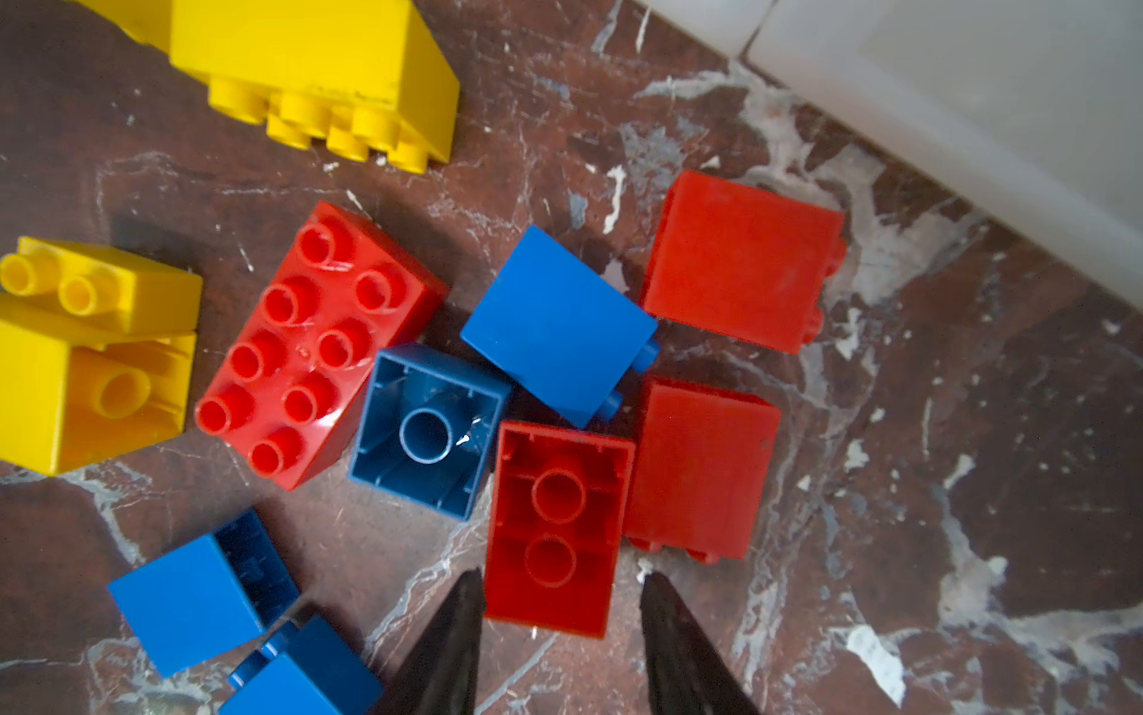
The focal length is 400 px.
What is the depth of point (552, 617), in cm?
10.2
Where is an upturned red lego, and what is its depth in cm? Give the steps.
Location: (558, 525)
Endpoints: (491, 519), (620, 540)
Apparent span = √((620 - 491)² + (540 - 519)²) = 131 px
Real span ≈ 3.2 cm
Depth = focal length × real span / apparent span = 400 × 3.2 / 131 = 9.8 cm
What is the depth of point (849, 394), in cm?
11.1
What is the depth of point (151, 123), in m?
0.115
